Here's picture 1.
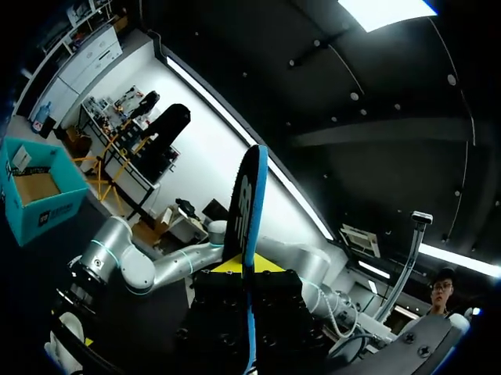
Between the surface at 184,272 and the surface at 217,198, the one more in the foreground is the surface at 184,272.
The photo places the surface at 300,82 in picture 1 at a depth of 2.0 meters.
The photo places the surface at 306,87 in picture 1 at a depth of 2.0 meters.
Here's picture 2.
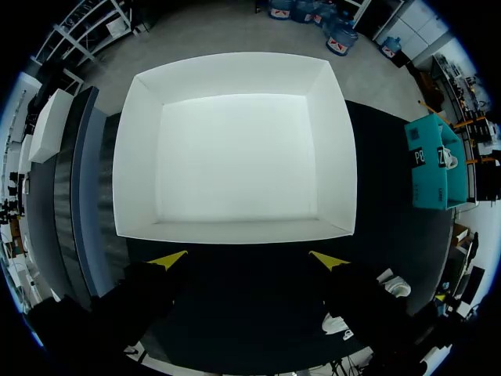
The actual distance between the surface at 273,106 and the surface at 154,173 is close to 0.3 meters.
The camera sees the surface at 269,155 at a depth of 0.3 meters.
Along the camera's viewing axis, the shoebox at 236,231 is 0.3 meters out.
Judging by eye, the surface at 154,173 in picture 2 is 0.3 meters from the camera.
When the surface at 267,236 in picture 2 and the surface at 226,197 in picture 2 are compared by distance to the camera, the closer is the surface at 267,236 in picture 2.
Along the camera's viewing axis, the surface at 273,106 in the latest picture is 0.3 meters out.
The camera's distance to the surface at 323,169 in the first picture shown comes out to 3.2 meters.
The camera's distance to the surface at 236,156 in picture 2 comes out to 0.3 meters.
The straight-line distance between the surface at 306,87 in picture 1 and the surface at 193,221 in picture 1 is 2.7 meters.
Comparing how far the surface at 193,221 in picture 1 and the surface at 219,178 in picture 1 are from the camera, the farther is the surface at 219,178 in picture 1.
